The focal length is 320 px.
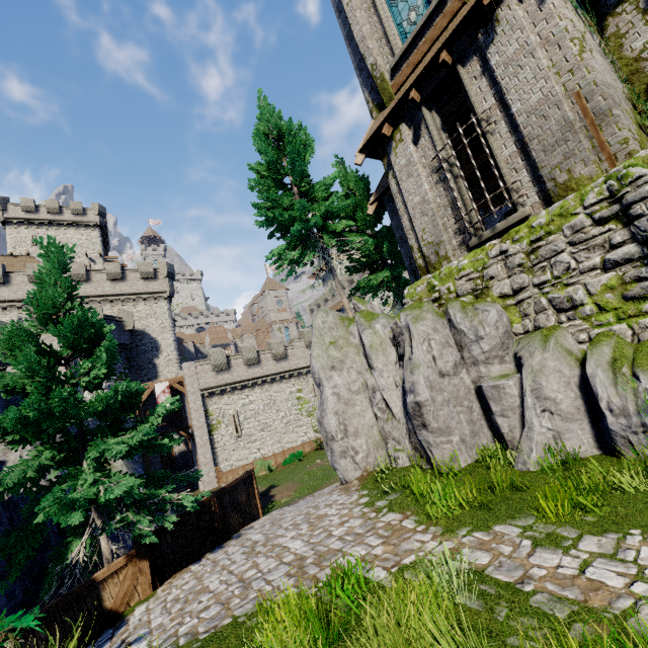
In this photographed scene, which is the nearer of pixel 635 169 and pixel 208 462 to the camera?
pixel 635 169

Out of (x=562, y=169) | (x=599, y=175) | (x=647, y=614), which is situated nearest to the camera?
(x=647, y=614)

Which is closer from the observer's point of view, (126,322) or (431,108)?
(431,108)

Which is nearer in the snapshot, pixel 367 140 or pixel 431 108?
pixel 431 108

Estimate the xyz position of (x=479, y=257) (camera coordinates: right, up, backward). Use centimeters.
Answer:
(435, 186, -908)

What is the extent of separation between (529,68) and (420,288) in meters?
5.97

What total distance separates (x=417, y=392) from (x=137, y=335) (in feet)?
110

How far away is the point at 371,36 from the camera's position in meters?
11.8

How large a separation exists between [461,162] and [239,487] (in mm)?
20843

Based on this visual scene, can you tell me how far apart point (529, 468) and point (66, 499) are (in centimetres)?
916

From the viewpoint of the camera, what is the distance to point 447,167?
32.7ft

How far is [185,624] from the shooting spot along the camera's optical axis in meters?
4.86

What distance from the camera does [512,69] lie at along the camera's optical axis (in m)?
8.03

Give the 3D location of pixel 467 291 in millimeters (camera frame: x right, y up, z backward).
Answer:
(4118, 946, -9312)

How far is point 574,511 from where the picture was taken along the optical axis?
4461 millimetres

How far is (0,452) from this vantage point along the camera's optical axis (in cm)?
1101

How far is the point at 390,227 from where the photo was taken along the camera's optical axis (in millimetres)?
19438

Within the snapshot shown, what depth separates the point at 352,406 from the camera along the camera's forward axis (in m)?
10.8

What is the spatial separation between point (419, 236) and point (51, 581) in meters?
14.6

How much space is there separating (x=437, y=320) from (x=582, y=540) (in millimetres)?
5798

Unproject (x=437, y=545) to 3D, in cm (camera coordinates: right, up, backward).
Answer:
(163, -316, -462)

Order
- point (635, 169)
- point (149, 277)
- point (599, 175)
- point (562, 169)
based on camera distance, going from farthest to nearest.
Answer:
1. point (149, 277)
2. point (562, 169)
3. point (599, 175)
4. point (635, 169)

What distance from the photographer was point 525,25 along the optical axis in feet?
25.3
